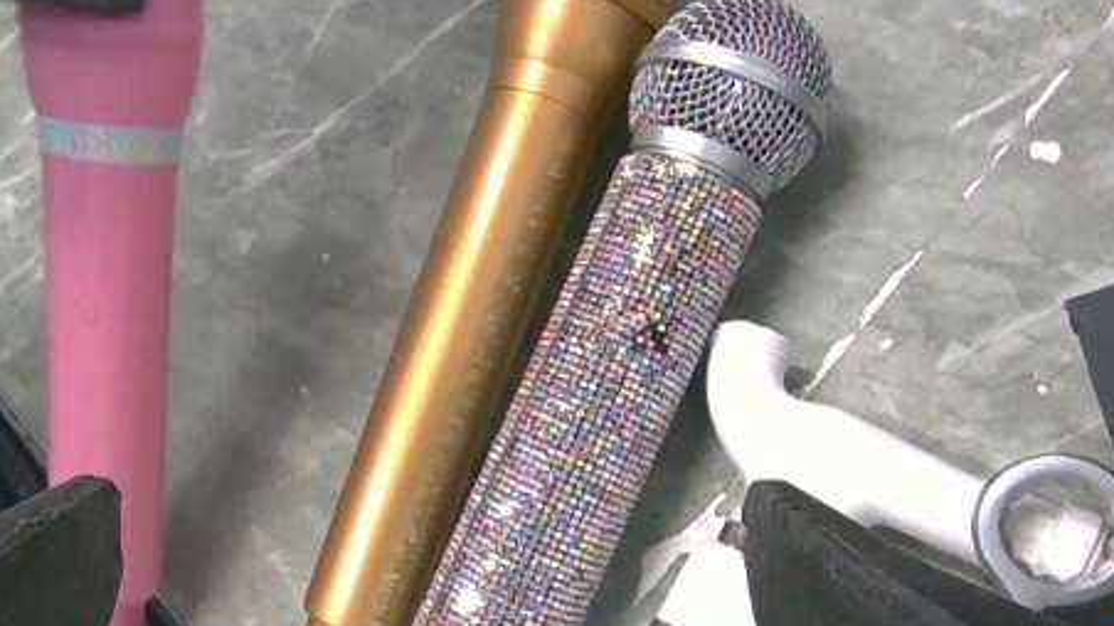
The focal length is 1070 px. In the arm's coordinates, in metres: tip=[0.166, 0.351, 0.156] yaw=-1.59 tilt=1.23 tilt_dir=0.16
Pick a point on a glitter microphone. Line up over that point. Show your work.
Glitter microphone: at (735, 70)
Spot straight below the gripper: (666, 589)
Offset right in the picture ≈ 0.030 m
Offset up in the picture ≈ 0.117 m
Picture right, in the arm's axes = (cos(yaw), sin(yaw)) = (cos(-1.59), sin(-1.59)) = (-0.019, -1.000)
Picture up, in the arm's axes = (-sin(yaw), cos(yaw)) = (1.000, -0.019)
Move = offset right × picture right + offset up × picture up = 0.030 × (-0.019, -1.000) + 0.117 × (1.000, -0.019) = (0.116, -0.032) m
Goal = tip + move = (0.166, 0.351) + (0.116, -0.032) = (0.282, 0.319) m
Distance to move = √(0.116² + (-0.032)²) = 0.120 m
Lined up before moving (within 0.02 m)? 0.120 ≥ 0.02, so no
